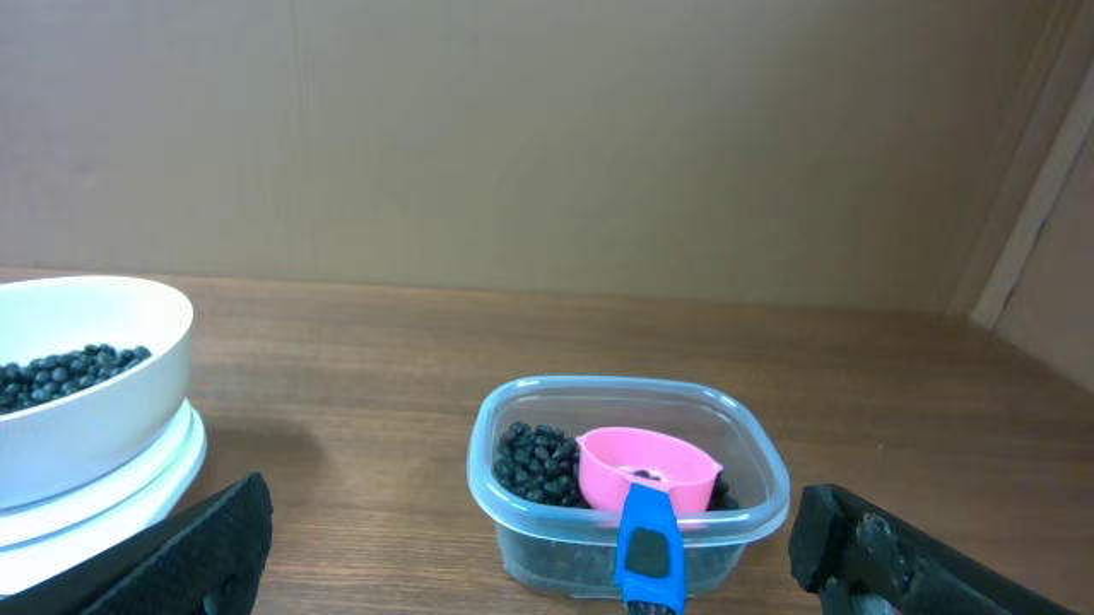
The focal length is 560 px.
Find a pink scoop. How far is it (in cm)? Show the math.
Location: (624, 451)
Edge pixels: (581, 468), (719, 472)
Span in the image = sqrt((719 - 581)^2 + (472 - 468)^2) = 138 px
True span: about 7.5 cm
Distance from the camera = focal length * true span / span in the image = 560 * 7.5 / 138 = 30.4 cm
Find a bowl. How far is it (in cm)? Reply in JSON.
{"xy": [74, 436], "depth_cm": 25.5}
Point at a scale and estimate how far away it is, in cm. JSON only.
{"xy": [58, 530], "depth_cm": 27.1}
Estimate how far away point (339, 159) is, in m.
0.572
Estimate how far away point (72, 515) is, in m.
0.273
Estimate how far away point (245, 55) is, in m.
0.529
